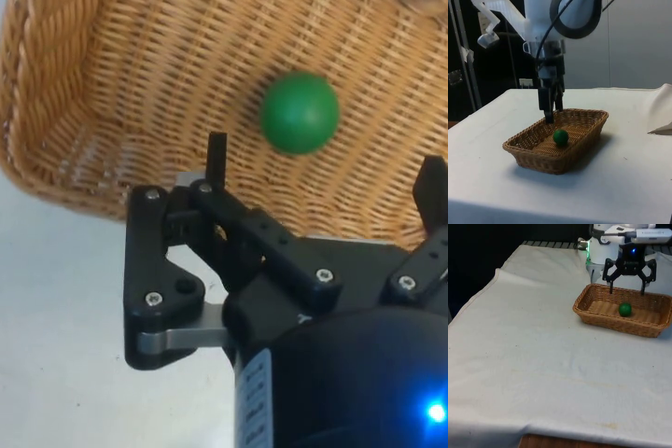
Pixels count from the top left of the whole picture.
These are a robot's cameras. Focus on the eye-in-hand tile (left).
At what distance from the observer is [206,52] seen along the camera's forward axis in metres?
0.309

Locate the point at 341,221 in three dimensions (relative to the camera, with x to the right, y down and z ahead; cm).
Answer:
(7.8, -0.2, 37.3)

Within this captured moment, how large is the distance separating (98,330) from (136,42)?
10.16 inches

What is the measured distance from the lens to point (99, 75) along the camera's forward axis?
1.044 ft

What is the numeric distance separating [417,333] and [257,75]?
23.0 centimetres

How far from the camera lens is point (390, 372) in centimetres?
10.5

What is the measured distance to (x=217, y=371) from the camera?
0.513 m

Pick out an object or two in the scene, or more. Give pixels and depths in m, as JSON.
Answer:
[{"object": "ball", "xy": [299, 113], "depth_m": 0.295}]

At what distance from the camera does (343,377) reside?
106 millimetres

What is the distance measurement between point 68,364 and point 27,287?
98mm

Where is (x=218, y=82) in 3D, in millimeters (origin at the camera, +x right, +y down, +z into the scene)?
(-3, -79, 319)

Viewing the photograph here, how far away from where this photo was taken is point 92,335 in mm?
485

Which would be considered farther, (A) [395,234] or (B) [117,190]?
(A) [395,234]

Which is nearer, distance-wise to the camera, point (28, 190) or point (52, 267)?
point (28, 190)

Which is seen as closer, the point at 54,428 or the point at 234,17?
the point at 234,17

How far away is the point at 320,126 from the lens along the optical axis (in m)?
0.301

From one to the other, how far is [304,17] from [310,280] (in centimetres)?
20.4

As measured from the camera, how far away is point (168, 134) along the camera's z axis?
34.1cm
